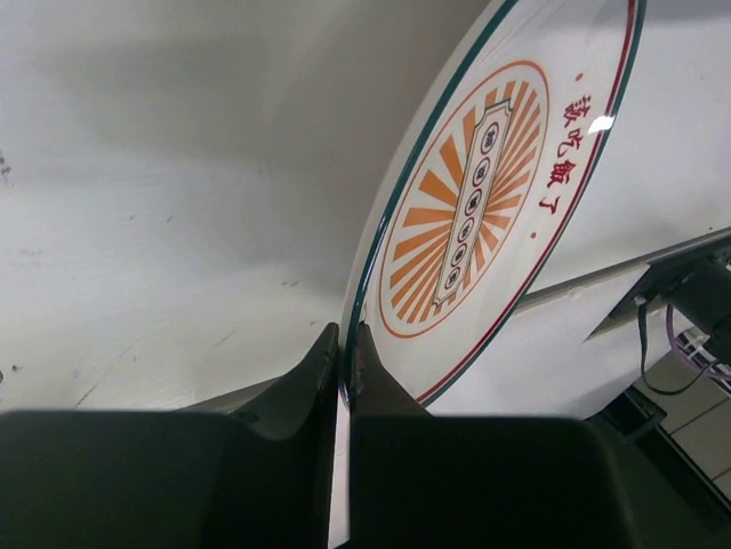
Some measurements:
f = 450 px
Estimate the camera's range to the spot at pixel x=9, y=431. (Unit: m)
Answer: 0.033 m
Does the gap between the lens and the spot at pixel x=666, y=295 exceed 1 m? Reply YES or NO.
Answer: NO
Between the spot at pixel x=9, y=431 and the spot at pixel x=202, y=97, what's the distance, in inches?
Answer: 4.7 in
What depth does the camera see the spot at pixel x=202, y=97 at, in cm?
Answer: 13.0 cm
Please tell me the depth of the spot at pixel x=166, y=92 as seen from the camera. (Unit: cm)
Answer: 12.5 cm
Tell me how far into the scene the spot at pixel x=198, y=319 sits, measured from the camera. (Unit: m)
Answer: 0.197 m
